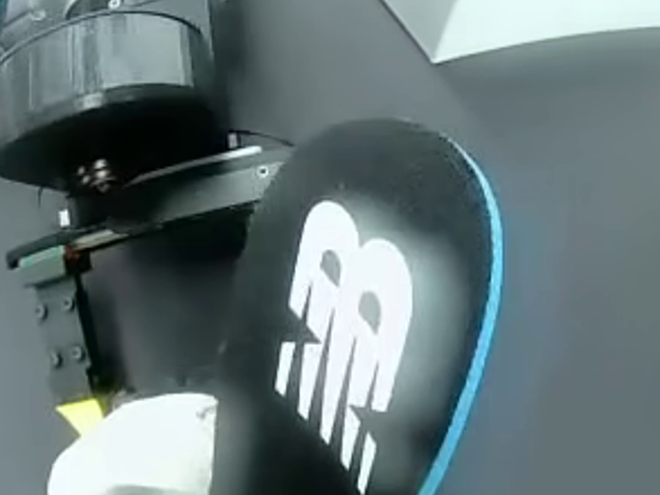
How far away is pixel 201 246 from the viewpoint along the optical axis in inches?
8.96

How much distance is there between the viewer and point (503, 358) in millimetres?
213

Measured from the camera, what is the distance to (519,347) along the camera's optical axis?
0.705ft

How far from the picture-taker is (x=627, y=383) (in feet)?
0.688

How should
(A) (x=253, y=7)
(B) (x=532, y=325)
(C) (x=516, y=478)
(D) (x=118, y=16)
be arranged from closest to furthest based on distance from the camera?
(D) (x=118, y=16) → (C) (x=516, y=478) → (B) (x=532, y=325) → (A) (x=253, y=7)

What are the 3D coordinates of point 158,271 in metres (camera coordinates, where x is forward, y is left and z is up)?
(0.224, 0.084, -0.009)

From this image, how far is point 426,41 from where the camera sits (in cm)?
25.6

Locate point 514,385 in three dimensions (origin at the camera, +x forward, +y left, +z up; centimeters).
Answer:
(20.9, -8.9, -6.4)

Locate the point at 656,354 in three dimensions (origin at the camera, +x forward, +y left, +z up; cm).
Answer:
(21.5, -18.1, -5.0)

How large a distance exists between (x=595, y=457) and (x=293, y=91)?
0.253 meters

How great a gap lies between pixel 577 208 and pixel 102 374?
0.823ft

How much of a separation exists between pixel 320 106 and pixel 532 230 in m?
0.129

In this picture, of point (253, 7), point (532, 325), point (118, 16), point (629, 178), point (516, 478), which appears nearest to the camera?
point (118, 16)

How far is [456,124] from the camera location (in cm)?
25.0

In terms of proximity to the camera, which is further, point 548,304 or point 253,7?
point 253,7

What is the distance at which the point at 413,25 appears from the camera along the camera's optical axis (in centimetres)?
26.1

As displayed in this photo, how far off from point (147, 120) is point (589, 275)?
8.61 inches

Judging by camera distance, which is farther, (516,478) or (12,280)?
(12,280)

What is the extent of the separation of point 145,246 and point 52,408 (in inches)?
3.77

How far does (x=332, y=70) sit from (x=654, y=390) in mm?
253

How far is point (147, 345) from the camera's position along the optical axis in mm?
214

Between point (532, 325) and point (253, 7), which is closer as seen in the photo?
point (532, 325)

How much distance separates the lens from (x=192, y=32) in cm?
12.3
